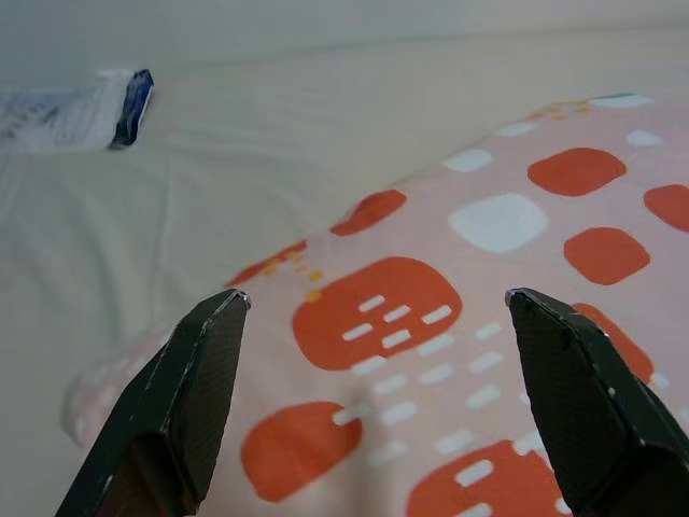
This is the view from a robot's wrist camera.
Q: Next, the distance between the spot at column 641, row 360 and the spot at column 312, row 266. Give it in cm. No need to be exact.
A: The distance is about 19 centimeters.
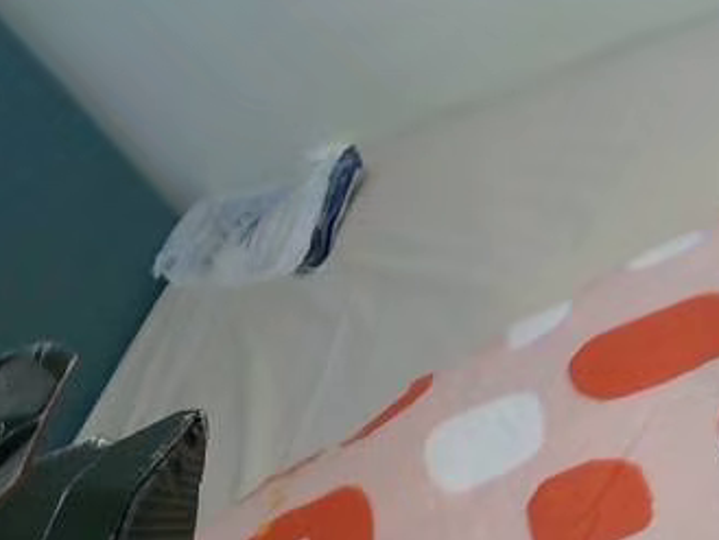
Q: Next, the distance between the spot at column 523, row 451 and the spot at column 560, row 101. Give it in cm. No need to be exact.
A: The distance is about 58 centimeters.
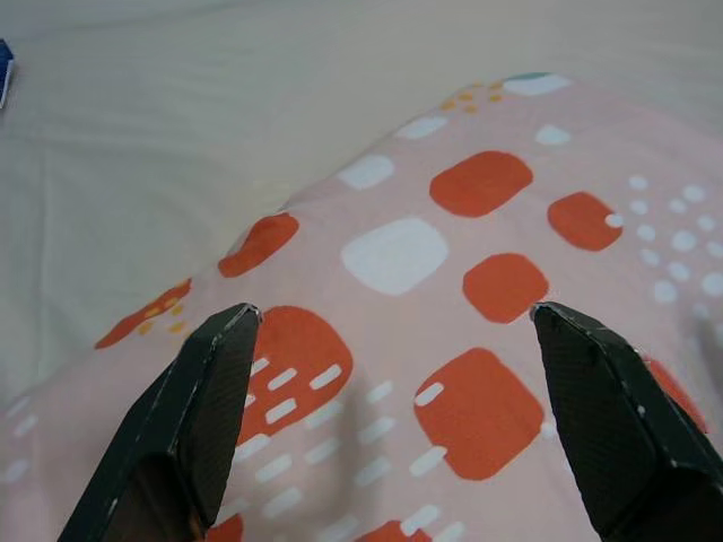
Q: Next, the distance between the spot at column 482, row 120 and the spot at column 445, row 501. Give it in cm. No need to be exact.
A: The distance is about 26 centimeters.
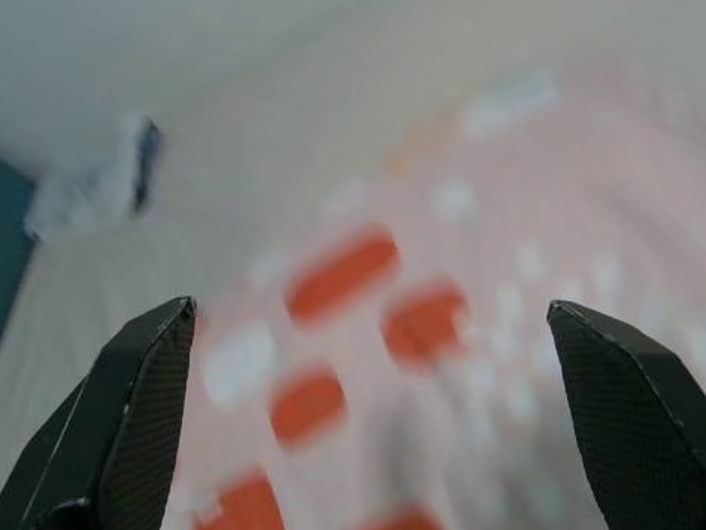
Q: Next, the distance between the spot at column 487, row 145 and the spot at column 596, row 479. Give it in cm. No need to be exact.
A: The distance is about 29 centimeters.
